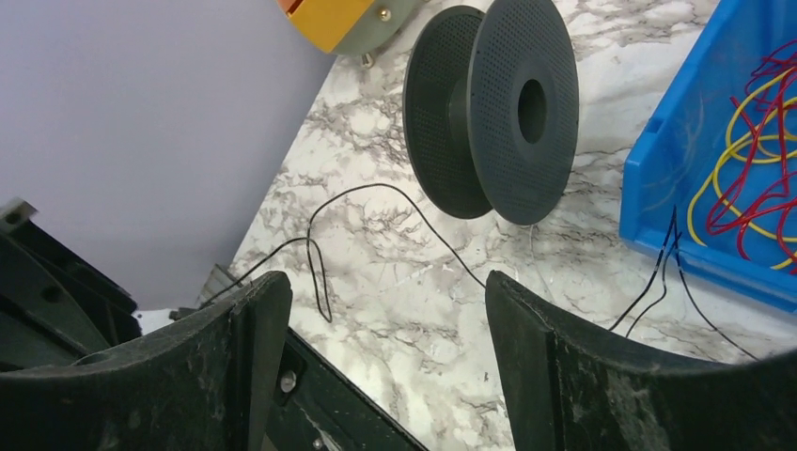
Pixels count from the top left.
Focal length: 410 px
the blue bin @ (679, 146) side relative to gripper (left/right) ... Right
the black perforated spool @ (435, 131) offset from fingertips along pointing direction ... 0.214 metres
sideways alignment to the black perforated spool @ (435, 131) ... Right: 0.036 metres
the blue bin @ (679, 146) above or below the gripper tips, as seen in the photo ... Above
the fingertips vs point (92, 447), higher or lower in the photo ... Higher
